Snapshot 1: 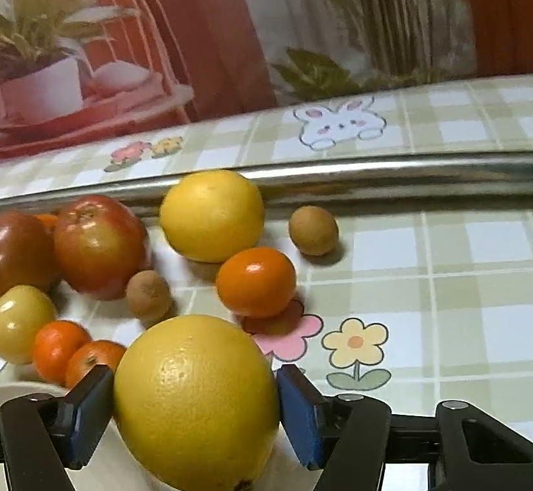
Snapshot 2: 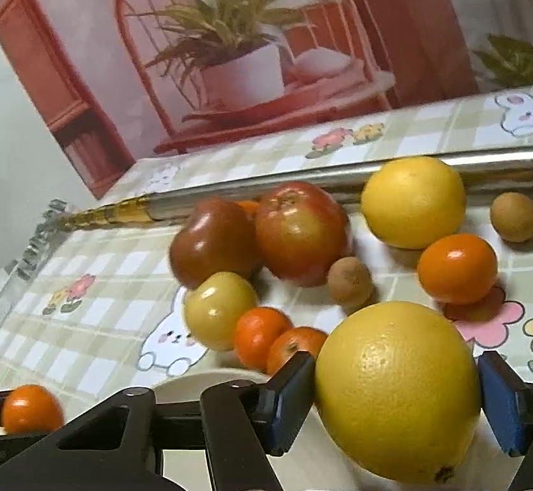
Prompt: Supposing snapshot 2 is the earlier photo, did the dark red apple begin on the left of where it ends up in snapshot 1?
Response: No

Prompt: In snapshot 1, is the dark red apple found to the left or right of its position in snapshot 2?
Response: Left

